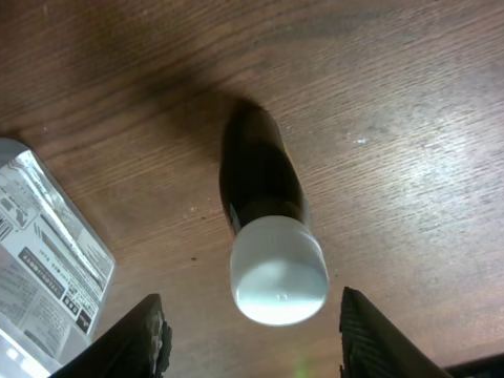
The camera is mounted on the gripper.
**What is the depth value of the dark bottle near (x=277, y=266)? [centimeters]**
Roughly 9.5 cm.

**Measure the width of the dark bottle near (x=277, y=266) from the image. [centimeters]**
Looks like 2.9 cm.

